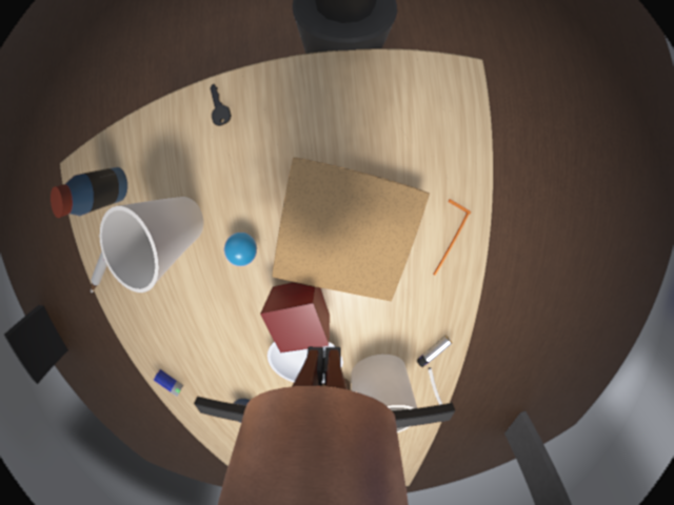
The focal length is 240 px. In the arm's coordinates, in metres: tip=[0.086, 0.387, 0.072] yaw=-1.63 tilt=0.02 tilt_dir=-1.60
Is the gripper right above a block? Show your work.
Block: at (296, 317)
Where the gripper would land: (328, 285)
Offset right in the image: about -0.027 m
Offset up in the image: about -0.017 m
Image right, in the arm's axes = (cos(yaw), sin(yaw)) = (cos(-1.63), sin(-1.63)) = (-0.059, -0.998)
Image up, in the arm's axes = (-sin(yaw), cos(yaw)) = (0.998, -0.059)
Move = offset right * image right + offset up * image up = -0.027 * (-0.059, -0.998) + (-0.017) * (0.998, -0.059) = (-0.015, 0.028) m
Target = tip + move = (0.086, 0.387) + (-0.015, 0.028) = (0.071, 0.415) m
Distance to move = sqrt((-0.015)^2 + 0.028^2) = 0.032 m
Lined up (within 0.02 m)? 0.032 >= 0.02, so no
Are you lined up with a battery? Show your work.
Battery: at (434, 351)
Where the gripper would land: (328, 285)
Offset right in the image: about 0.125 m
Offset up in the image: about -0.106 m
Image right, in the arm's axes = (cos(yaw), sin(yaw)) = (cos(-1.63), sin(-1.63)) = (-0.059, -0.998)
Image up, in the arm's axes = (-sin(yaw), cos(yaw)) = (0.998, -0.059)
Move = offset right * image right + offset up * image up = 0.125 * (-0.059, -0.998) + (-0.106) * (0.998, -0.059) = (-0.113, -0.118) m
Target = tip + move = (0.086, 0.387) + (-0.113, -0.118) = (-0.027, 0.269) m
Distance to move = sqrt((-0.113)^2 + (-0.118)^2) = 0.163 m
Lined up (within 0.02 m)? 0.163 >= 0.02, so no
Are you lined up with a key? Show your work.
Key: at (219, 108)
Where the gripper would land: (328, 285)
Offset right in the image: about -0.096 m
Offset up in the image: about 0.165 m
Image right, in the arm's axes = (cos(yaw), sin(yaw)) = (cos(-1.63), sin(-1.63)) = (-0.059, -0.998)
Image up, in the arm's axes = (-sin(yaw), cos(yaw)) = (0.998, -0.059)
Move = offset right * image right + offset up * image up = -0.096 * (-0.059, -0.998) + 0.165 * (0.998, -0.059) = (0.170, 0.086) m
Target = tip + move = (0.086, 0.387) + (0.170, 0.086) = (0.256, 0.473) m
Distance to move = sqrt(0.170^2 + 0.086^2) = 0.191 m
Lined up (within 0.02 m)? 0.191 >= 0.02, so no
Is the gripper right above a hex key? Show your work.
Hex key: at (456, 235)
Where the gripper would land: (328, 285)
Offset right in the image: about 0.126 m
Offset up in the image: about 0.041 m
Image right, in the arm's axes = (cos(yaw), sin(yaw)) = (cos(-1.63), sin(-1.63)) = (-0.059, -0.998)
Image up, in the arm's axes = (-sin(yaw), cos(yaw)) = (0.998, -0.059)
Move = offset right * image right + offset up * image up = 0.126 * (-0.059, -0.998) + 0.041 * (0.998, -0.059) = (0.033, -0.128) m
Target = tip + move = (0.086, 0.387) + (0.033, -0.128) = (0.119, 0.259) m
Distance to move = sqrt(0.033^2 + (-0.128)^2) = 0.132 m
Lined up (within 0.02 m)? 0.132 >= 0.02, so no
